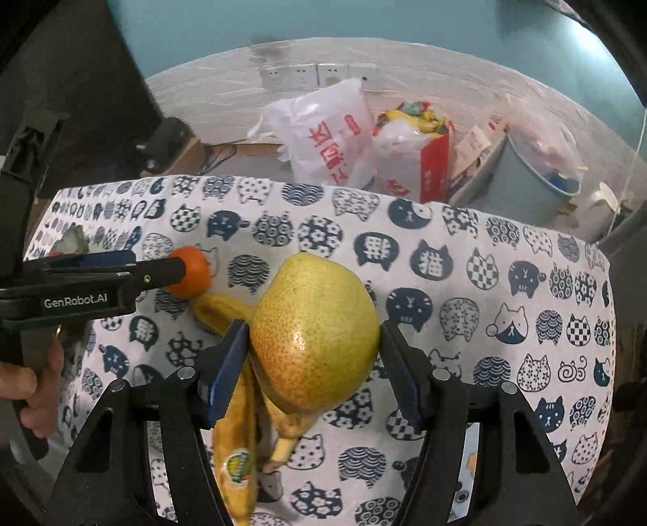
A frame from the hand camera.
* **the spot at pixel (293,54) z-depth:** 49.4 cm
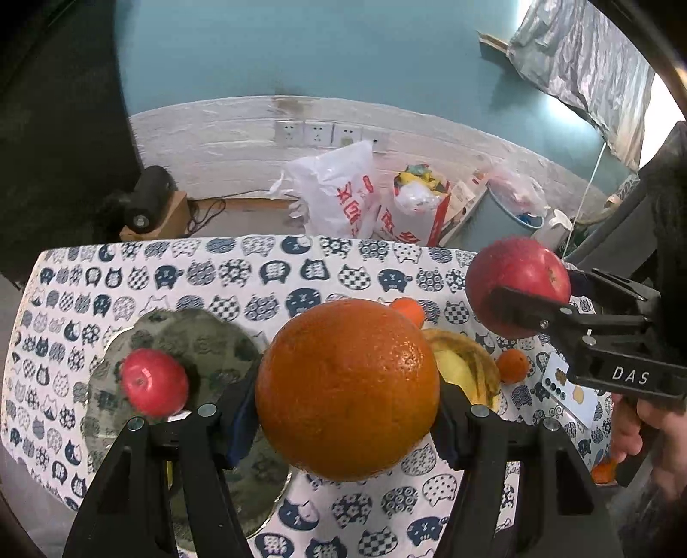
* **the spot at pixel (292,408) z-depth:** 6.6 cm
